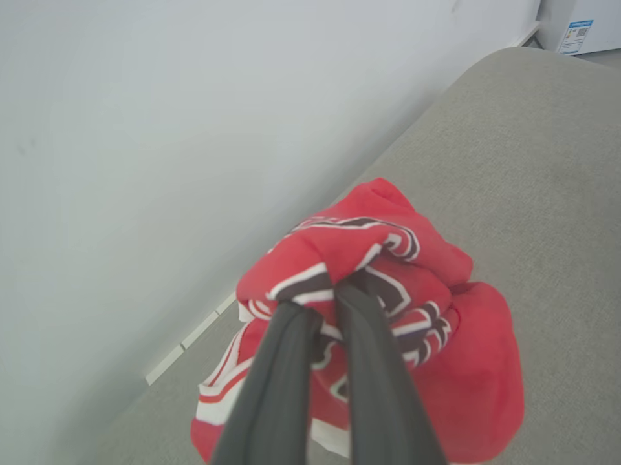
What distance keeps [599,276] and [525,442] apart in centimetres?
20.8

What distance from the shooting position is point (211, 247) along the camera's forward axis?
0.552 metres

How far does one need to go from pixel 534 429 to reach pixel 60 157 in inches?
21.81

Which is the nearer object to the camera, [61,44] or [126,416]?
[61,44]

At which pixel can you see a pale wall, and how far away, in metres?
(125, 129), 0.368 metres

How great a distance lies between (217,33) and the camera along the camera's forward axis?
1.162ft

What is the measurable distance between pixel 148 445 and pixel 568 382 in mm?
463

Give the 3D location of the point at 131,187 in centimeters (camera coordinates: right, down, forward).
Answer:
(-22.3, -5.7, 41.4)

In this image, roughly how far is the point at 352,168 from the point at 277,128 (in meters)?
0.205

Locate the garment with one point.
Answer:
[468, 374]

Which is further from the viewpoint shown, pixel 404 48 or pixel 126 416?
pixel 404 48

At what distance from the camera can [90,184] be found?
0.384 m

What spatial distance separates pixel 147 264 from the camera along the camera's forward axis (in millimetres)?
501

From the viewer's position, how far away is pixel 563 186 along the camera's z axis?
0.400m

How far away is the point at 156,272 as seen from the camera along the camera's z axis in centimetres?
51.9

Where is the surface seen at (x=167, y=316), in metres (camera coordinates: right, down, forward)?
(-0.255, 0.151, 0.597)

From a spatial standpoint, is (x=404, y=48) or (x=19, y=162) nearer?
(x=19, y=162)

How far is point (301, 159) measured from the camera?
539mm

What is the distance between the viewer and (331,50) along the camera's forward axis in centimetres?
44.2
